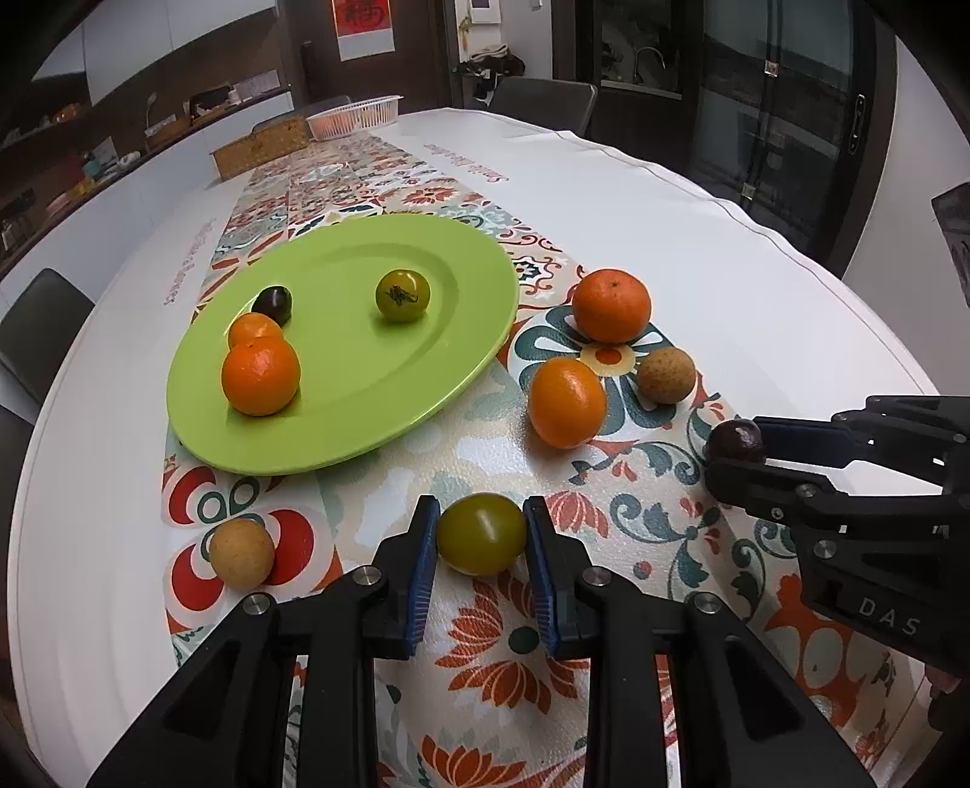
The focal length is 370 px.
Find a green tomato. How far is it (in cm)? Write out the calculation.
Pixel: (402, 296)
Edge pixels: (375, 296), (430, 296)
Span in pixels = 430 - 375 = 55 px
Real span ≈ 2.9 cm
Distance = focal length × real span / span in pixels = 370 × 2.9 / 55 = 19.5 cm
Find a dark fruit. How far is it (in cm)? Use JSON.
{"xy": [274, 303], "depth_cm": 19.4}
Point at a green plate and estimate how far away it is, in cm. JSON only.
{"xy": [340, 400], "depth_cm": 16.4}
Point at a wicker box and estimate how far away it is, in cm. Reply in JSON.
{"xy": [262, 146], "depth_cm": 64.3}
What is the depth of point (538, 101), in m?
0.583
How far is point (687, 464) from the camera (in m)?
0.142
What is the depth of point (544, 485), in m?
0.142
